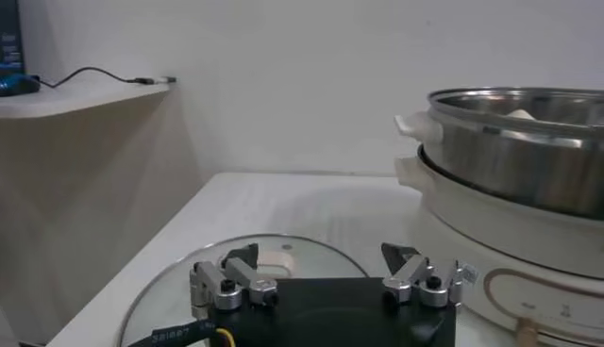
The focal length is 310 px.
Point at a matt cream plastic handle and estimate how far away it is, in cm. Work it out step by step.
Pixel: (418, 126)
Endpoints: (397, 127), (442, 127)
Size in the image = 442 - 397 = 45 px
True size ≈ 4.6 cm
Distance from the camera = focal length × true size / size in the image = 310 × 4.6 / 45 = 31.7 cm
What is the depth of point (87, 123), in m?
0.75
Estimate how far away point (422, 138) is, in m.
0.34
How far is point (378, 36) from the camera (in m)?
0.62
